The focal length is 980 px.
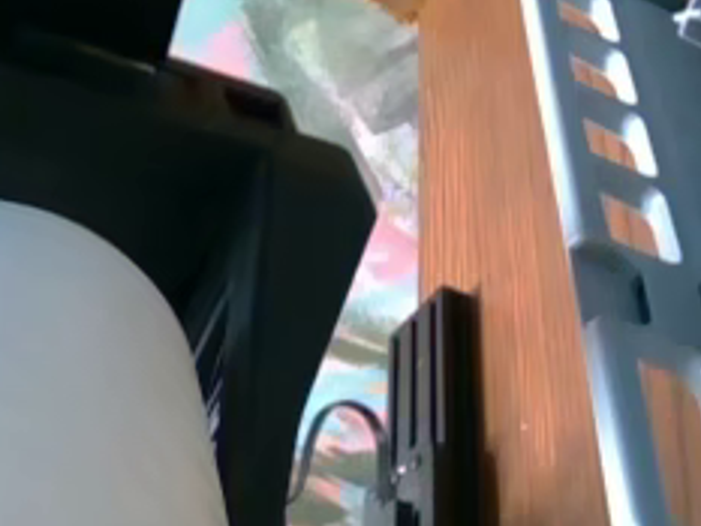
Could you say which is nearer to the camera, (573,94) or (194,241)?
(194,241)

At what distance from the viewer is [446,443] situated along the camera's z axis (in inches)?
19.49

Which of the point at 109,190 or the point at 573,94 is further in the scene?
the point at 573,94

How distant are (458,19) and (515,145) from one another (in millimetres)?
195

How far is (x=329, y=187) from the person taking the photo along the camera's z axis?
0.153 metres

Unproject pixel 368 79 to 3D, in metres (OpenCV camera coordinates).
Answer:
(0.014, -0.172, 0.929)

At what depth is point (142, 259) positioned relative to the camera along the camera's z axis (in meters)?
0.154

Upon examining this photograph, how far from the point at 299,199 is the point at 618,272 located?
6.89 inches

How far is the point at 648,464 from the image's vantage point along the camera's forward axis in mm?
249

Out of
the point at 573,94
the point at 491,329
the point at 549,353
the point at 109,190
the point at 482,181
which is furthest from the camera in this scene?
the point at 482,181

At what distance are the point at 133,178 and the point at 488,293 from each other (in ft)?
1.367

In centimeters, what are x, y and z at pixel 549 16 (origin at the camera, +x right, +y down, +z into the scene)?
(7.5, -9.5, 39.0)

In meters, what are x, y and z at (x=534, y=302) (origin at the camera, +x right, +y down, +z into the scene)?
(0.090, 0.020, 0.503)

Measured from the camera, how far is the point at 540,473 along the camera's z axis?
445 mm

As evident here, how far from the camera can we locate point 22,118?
0.450 ft

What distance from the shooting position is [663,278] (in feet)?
0.989

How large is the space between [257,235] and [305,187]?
0.043 ft

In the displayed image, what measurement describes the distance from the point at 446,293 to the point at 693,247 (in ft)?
0.821

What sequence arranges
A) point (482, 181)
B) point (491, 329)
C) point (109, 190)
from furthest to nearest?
point (482, 181), point (491, 329), point (109, 190)

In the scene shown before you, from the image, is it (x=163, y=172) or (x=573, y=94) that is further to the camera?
(x=573, y=94)

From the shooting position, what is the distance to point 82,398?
9.0 centimetres

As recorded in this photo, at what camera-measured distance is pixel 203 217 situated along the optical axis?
153 mm
